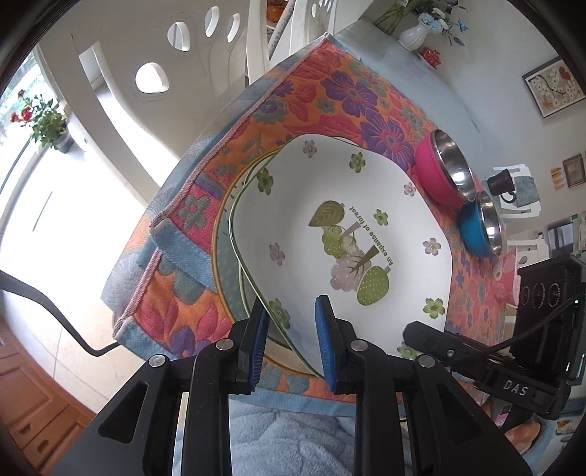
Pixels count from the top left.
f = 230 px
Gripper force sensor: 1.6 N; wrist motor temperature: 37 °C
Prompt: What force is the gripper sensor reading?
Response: The gripper force sensor reads 1.6 N.

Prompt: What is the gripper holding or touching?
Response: The gripper is holding the edge of a white plate decorated with fruit and leaf designs.

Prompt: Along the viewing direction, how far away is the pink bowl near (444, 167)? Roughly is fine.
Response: Approximately 22 cm.

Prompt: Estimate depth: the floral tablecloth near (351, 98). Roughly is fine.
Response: 27 cm from the camera.

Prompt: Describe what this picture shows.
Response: A black gripper tilts a white patterned plate above other plates on a table with colourful floral cloth, with pink and blue bowls, a dark mug and white chairs nearby.

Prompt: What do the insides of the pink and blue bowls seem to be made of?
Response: They seem to be made of shiny metal, probably stainless steel.

